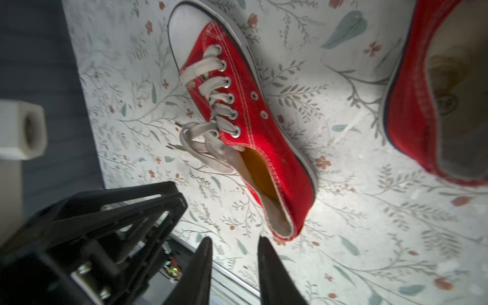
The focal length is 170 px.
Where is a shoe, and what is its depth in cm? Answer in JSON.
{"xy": [234, 97], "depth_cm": 15.4}
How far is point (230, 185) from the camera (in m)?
0.258
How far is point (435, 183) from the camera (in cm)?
14.3
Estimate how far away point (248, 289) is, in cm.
30.1
